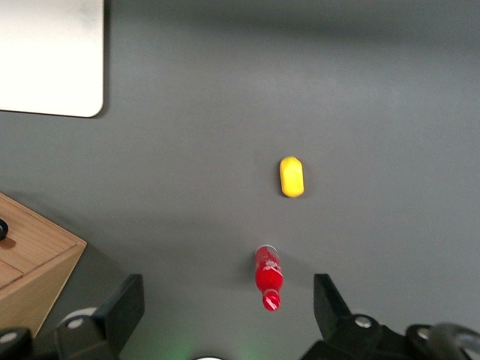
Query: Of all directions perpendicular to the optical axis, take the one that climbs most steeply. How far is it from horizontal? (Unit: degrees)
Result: 9
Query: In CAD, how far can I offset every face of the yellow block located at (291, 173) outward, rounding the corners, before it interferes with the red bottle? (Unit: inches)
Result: 5
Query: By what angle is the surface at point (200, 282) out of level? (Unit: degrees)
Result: 0
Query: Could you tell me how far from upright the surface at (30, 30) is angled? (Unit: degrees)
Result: 90
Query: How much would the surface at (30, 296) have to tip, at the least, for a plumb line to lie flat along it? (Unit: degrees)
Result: 1
